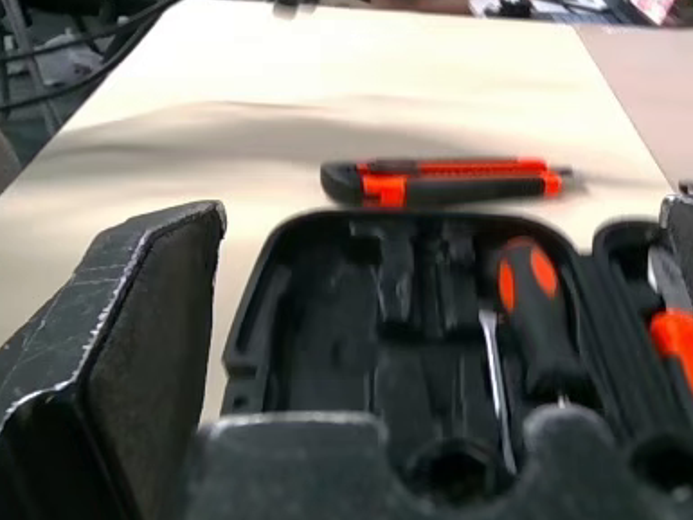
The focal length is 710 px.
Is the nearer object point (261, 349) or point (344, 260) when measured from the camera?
point (261, 349)

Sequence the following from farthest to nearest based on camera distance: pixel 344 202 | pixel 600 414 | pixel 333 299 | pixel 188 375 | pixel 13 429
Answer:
pixel 344 202 > pixel 333 299 > pixel 600 414 > pixel 188 375 > pixel 13 429

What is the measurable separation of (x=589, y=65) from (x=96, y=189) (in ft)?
1.41

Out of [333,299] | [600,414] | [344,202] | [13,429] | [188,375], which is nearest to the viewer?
[13,429]

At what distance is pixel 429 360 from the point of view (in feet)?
0.91

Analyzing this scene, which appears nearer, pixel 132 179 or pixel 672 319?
pixel 672 319

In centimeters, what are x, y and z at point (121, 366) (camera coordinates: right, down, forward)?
(-2.0, 0.9, 6.6)

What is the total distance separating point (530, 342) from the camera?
27.5 cm

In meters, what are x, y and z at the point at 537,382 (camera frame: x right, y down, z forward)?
(0.071, 0.045, 0.260)

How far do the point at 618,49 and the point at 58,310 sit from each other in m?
0.67

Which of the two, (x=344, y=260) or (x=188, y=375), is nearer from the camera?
(x=188, y=375)

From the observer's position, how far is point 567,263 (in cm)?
31.8

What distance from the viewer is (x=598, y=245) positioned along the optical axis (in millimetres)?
323

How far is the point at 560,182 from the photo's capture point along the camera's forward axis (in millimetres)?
427

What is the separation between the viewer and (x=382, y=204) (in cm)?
38.7

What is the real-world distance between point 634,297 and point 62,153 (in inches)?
12.83

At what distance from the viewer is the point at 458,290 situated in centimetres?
31.3

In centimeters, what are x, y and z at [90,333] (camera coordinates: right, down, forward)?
(-2.2, 0.6, 6.4)

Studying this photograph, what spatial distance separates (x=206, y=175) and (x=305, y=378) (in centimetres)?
17.8

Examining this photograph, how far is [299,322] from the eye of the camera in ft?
0.99

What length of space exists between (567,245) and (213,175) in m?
0.20

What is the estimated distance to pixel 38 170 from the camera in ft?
1.34
